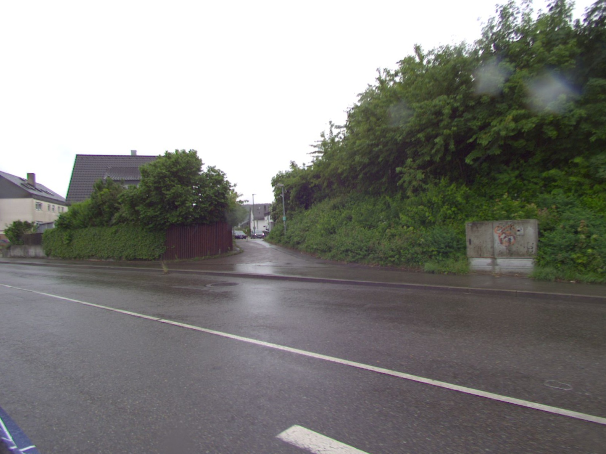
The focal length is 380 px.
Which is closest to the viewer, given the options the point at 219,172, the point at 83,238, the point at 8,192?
the point at 219,172

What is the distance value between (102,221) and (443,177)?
704 inches

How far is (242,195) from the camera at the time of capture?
22986mm

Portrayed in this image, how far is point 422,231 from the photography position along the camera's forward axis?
44.5 feet

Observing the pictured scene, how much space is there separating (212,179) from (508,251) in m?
13.4

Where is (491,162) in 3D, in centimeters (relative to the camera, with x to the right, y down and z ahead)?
(701, -232, 1425)

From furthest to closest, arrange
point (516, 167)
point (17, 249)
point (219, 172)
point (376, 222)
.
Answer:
1. point (17, 249)
2. point (219, 172)
3. point (376, 222)
4. point (516, 167)

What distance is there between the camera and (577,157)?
12.0 metres

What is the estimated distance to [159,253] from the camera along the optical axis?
62.9ft

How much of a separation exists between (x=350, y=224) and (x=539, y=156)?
7.99 metres

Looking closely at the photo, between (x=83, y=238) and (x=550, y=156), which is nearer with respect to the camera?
(x=550, y=156)

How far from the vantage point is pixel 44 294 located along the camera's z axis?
33.3ft

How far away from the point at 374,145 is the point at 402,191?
8.32 ft

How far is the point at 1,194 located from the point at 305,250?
5325 centimetres

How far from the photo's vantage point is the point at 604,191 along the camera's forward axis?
11.6m

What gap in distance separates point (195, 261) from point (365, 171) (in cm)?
915

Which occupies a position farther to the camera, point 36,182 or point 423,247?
point 36,182

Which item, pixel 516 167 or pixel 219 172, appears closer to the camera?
pixel 516 167

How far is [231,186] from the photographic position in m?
19.6

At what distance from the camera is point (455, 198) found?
533 inches

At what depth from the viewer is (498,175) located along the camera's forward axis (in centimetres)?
1328

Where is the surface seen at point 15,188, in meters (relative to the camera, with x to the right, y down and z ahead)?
(-39.86, -5.23, 52.28)

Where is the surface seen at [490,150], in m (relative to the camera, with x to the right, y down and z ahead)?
(6.35, -2.53, 12.97)
